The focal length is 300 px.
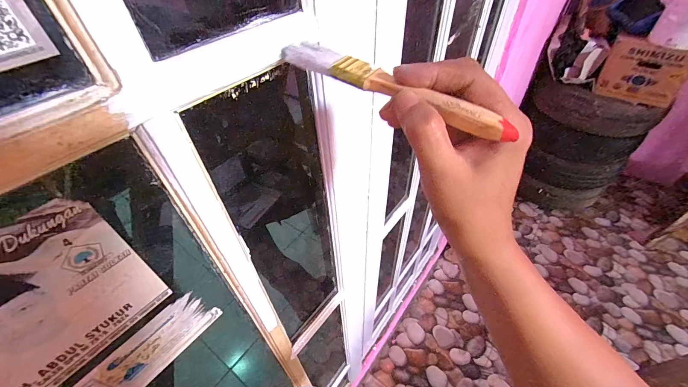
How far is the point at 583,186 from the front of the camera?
191.0 cm

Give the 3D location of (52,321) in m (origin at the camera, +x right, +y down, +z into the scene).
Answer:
(-0.185, 0.081, 0.191)

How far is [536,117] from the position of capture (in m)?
1.755

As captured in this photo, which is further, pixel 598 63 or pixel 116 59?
pixel 598 63

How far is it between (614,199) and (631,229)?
7.66 inches

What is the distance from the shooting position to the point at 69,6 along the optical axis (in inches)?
5.26

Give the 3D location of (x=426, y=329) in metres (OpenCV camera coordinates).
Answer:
(0.386, 0.636, 1.419)

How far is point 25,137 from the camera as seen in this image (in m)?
0.136

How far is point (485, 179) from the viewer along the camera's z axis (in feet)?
0.610

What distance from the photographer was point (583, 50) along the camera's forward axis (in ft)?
4.764

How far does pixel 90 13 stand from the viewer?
0.460 feet

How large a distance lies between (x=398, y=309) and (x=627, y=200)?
161.1cm

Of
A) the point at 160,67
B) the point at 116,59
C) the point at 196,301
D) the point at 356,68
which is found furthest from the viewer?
the point at 196,301

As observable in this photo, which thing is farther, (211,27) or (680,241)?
(680,241)

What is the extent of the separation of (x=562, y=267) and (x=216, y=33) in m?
1.963

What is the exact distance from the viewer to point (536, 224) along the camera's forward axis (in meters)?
1.792

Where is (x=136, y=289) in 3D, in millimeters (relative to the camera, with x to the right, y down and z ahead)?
(-159, 73, 231)

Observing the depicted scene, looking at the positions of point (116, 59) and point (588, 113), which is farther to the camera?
point (588, 113)

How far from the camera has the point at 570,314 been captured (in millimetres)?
254

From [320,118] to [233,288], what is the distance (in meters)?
0.198

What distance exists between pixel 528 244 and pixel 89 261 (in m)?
2.012

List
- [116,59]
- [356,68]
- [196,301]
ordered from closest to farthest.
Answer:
[116,59] < [356,68] < [196,301]

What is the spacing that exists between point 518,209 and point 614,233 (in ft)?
1.901
